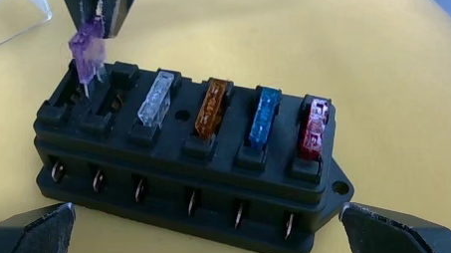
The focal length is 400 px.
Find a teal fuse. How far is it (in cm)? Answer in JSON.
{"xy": [269, 96], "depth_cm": 12.6}
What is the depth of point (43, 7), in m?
0.204
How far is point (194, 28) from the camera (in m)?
0.197
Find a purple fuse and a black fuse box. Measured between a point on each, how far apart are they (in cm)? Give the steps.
Purple fuse: at (86, 44), depth ≈ 11.8 cm
Black fuse box: at (221, 190), depth ≈ 11.9 cm
Difference in the image plane ≈ 5.9 cm
Depth difference = 11.9 - 11.8 = 0.1 cm
Total distance = √(difference in the image plane² + depth difference²) = √(5.9² + 0.1²) = 5.9 cm
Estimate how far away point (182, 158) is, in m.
0.119
